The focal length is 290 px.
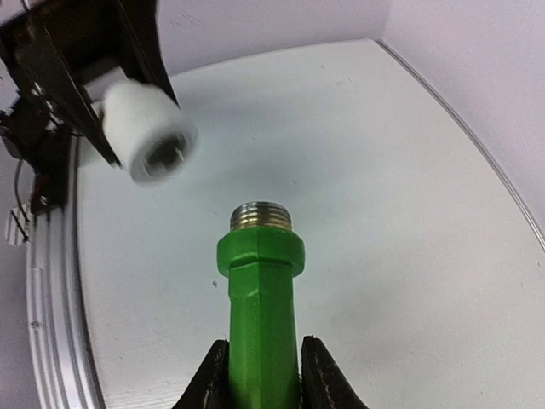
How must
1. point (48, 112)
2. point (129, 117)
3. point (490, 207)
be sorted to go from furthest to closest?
1. point (490, 207)
2. point (48, 112)
3. point (129, 117)

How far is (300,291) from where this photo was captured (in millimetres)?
338

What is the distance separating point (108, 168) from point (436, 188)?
53.1cm

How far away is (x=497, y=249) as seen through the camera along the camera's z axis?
0.356 meters

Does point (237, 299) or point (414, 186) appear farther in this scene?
point (414, 186)

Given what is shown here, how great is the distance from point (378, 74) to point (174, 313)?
589 millimetres

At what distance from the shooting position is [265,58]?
1.900ft

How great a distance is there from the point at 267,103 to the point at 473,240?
411mm

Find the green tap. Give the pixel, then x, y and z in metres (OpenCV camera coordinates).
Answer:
(256, 290), at (-0.003, 0.024, 0.079)

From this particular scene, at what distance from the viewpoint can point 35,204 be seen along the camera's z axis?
0.376 metres

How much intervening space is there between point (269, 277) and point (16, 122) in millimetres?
436

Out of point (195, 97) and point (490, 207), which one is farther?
point (195, 97)

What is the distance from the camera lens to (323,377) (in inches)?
2.73

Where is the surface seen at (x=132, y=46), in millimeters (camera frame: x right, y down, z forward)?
(-70, -83, 127)

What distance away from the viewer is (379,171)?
1.400 feet

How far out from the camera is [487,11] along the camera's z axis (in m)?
0.348

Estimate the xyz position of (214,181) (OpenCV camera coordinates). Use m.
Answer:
(-0.075, -0.035, 0.419)

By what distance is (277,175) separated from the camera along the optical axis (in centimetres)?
42.3
